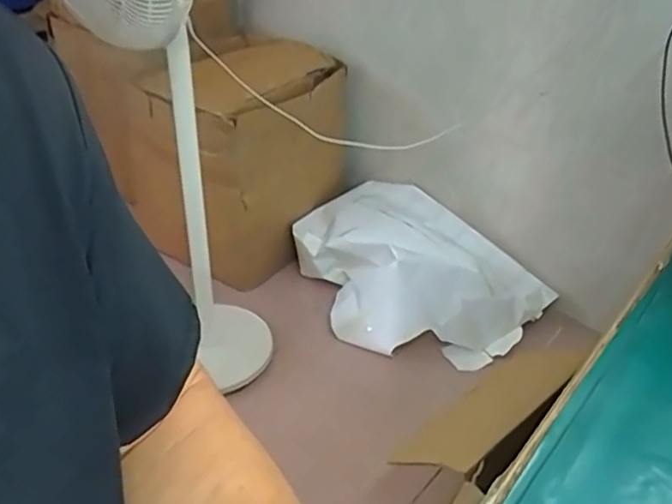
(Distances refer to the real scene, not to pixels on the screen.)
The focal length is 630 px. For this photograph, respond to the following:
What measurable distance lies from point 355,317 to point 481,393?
36.3 centimetres

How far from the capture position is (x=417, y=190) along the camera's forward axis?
1.867 metres

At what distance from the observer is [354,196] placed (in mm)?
1814

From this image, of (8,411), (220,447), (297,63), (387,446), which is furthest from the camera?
(297,63)

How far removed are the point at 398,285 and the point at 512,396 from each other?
378mm

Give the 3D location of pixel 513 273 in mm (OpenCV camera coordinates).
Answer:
(470, 58, 1651)

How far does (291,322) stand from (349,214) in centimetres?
33.4

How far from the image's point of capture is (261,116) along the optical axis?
1.445 metres

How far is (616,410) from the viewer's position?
0.454 metres

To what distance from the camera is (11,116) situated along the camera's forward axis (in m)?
0.234

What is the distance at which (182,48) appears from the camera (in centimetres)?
113.8

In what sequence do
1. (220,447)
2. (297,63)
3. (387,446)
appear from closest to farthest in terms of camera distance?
1. (220,447)
2. (387,446)
3. (297,63)

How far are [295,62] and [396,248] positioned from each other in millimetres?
551

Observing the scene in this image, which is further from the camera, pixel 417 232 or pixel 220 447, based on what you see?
pixel 417 232

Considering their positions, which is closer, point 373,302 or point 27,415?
point 27,415

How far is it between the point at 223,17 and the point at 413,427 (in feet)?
4.532

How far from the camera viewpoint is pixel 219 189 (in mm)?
1581

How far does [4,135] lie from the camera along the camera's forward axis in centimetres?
23.1

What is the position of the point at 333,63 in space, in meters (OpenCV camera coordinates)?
(-0.005, -0.517, 1.746)

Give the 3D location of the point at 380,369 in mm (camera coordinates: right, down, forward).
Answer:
(110, 291, 1562)

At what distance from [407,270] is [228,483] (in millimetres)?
1255

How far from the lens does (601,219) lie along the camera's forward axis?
1538 mm

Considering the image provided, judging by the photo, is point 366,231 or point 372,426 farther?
point 366,231
